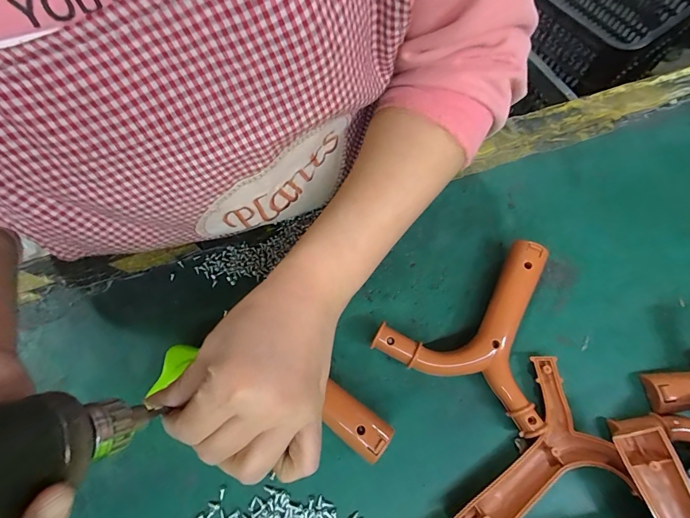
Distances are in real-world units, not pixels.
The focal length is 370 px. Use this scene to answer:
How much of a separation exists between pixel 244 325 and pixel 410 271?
175mm

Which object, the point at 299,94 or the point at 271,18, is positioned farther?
the point at 299,94

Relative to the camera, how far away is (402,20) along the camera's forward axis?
18.7 centimetres

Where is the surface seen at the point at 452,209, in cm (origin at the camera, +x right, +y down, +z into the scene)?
(10.2, -4.6, 34.7)

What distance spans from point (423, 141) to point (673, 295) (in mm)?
267

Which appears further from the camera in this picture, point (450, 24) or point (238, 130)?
point (450, 24)

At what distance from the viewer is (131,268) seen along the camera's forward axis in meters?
0.338

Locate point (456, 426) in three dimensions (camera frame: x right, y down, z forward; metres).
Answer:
(0.088, 0.133, 0.289)

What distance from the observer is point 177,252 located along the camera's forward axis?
0.341 meters

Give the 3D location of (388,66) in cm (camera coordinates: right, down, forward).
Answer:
(2.6, -11.7, 22.2)

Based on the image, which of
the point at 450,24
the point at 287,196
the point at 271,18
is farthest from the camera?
the point at 287,196

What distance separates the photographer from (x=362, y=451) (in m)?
0.261

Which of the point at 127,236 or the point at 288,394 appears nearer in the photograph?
the point at 288,394

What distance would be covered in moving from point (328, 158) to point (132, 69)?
0.141 meters

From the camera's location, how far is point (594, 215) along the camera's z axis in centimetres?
33.7

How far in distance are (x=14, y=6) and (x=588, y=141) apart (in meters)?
0.427

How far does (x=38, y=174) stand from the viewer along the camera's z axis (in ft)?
0.555

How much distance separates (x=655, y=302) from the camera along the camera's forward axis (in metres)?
0.310

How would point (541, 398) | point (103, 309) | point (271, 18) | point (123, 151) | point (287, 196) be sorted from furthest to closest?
point (103, 309), point (541, 398), point (287, 196), point (123, 151), point (271, 18)

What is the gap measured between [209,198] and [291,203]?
0.068m

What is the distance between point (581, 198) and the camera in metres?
0.341

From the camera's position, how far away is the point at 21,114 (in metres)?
0.148

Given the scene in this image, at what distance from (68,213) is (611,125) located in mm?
456
